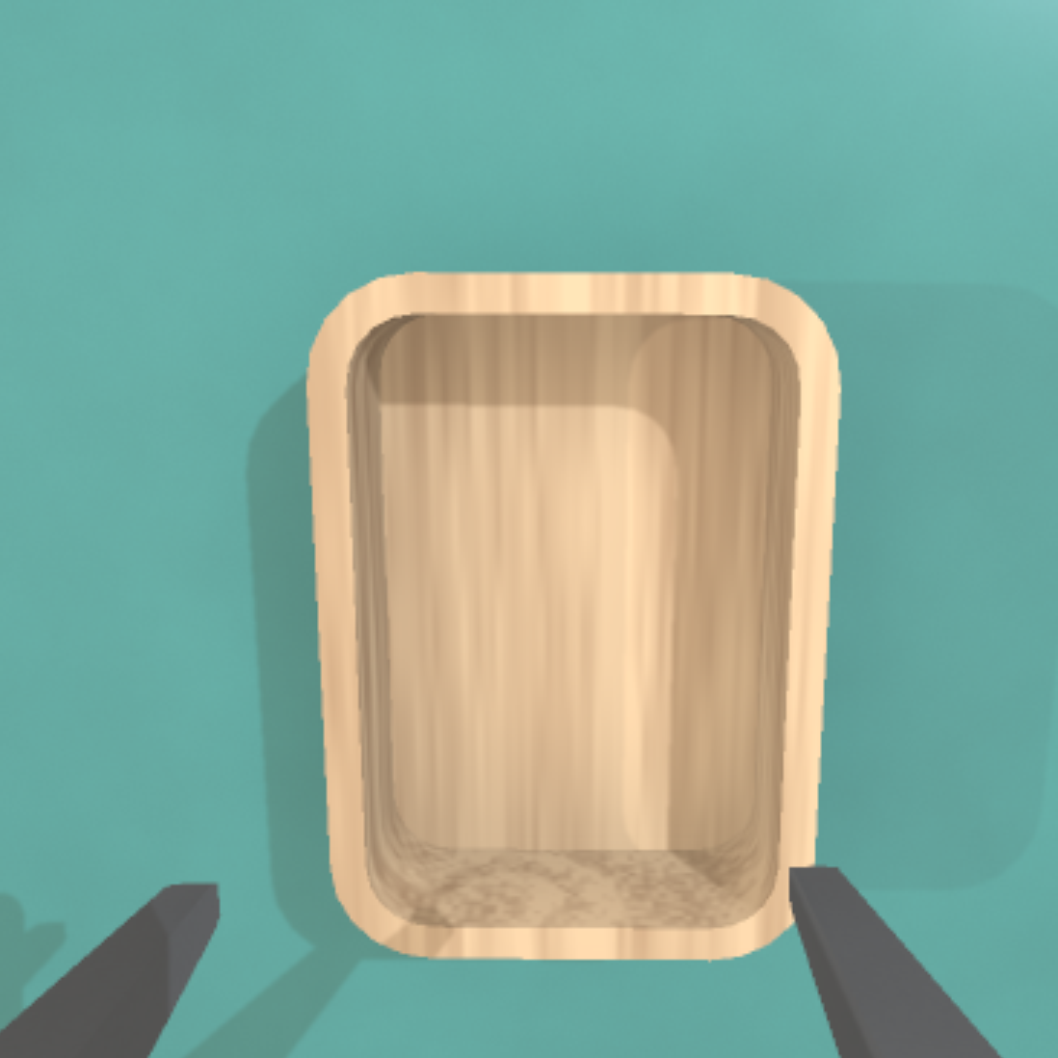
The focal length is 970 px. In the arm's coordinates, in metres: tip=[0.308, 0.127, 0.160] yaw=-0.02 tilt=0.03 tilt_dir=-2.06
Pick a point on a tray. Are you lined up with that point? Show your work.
Tray: at (570, 608)
Going straight down, the gripper lands at: (544, 611)
Offset right in the image ≈ 0.006 m
Offset up in the image ≈ 0.000 m
Image right, in the arm's axes = (cos(yaw), sin(yaw)) = (cos(-0.02), sin(-0.02)) = (1.000, -0.020)
Image up, in the arm's axes = (-sin(yaw), cos(yaw)) = (0.020, 1.000)
Move = offset right × image right + offset up × image up = 0.006 × (1.000, -0.020) + 0.000 × (0.020, 1.000) = (0.006, 0.000) m
Goal = tip + move = (0.308, 0.127) + (0.006, 0.000) = (0.314, 0.127) m
Length of the move = √(0.006² + 0.000²) = 0.006 m
Lined up (within 0.02 m)? 0.006 < 0.02, so yes
